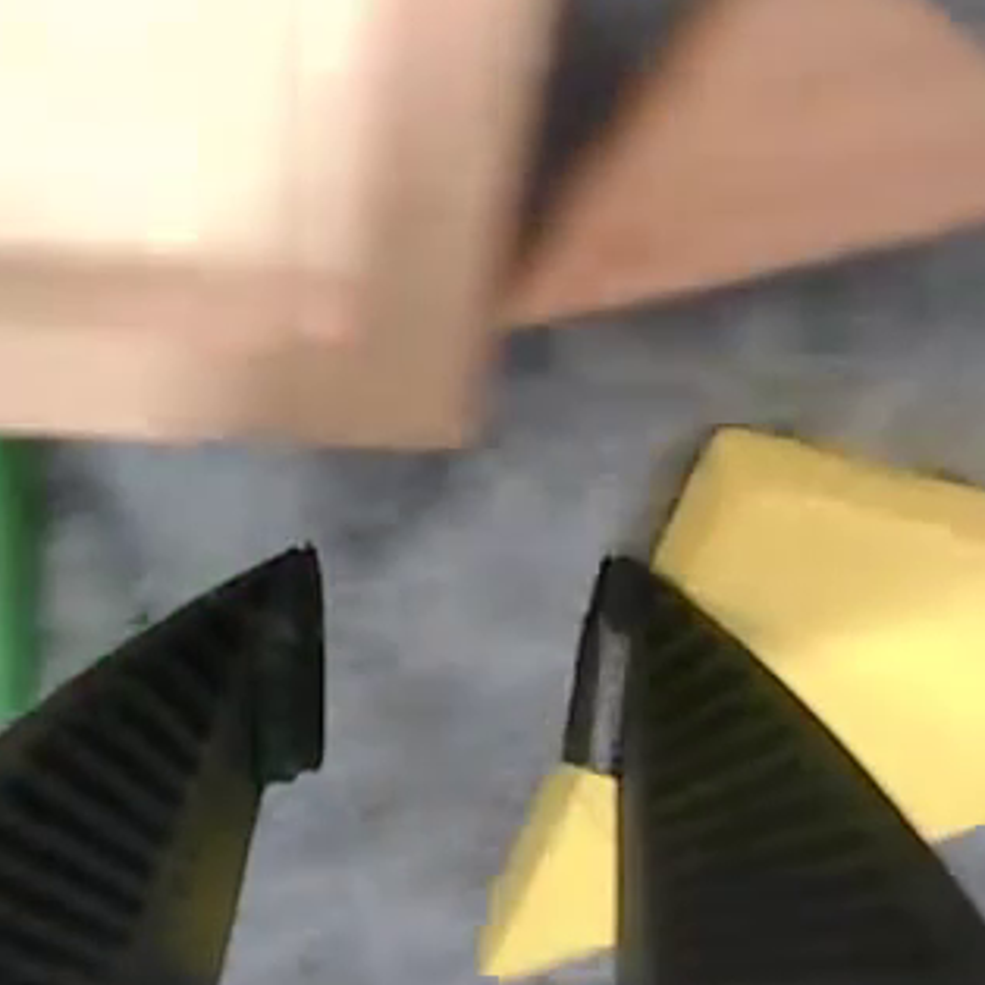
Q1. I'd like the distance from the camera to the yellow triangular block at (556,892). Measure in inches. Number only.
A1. 5.7

